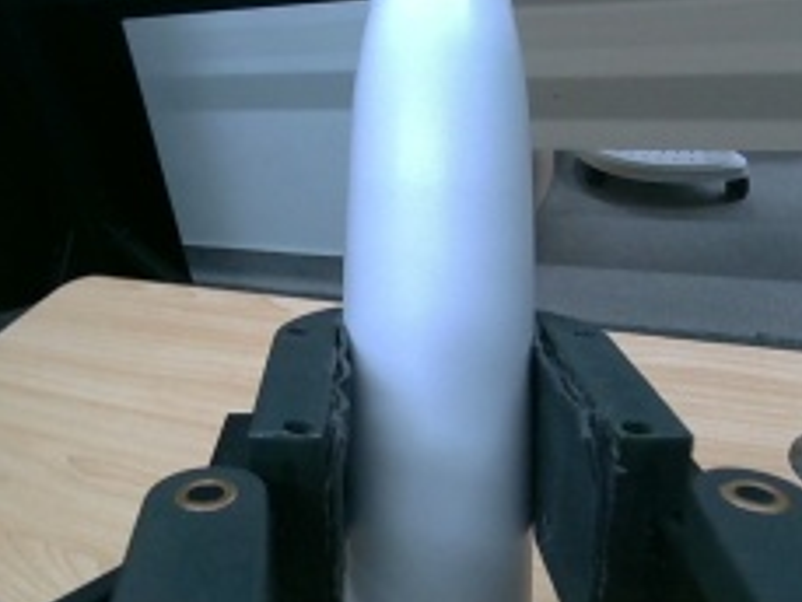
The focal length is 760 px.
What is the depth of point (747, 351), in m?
0.418
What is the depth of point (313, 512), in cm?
7.6
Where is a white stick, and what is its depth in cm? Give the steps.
Location: (439, 257)
Edge pixels: (348, 324), (530, 326)
Apparent size = sqrt((530 - 348)^2 + (326 - 324)^2) = 182 px
True size ≈ 2.3 cm
Distance from the camera = focal length * true size / apparent size = 760 * 2.3 / 182 = 9.6 cm
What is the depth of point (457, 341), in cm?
9.2
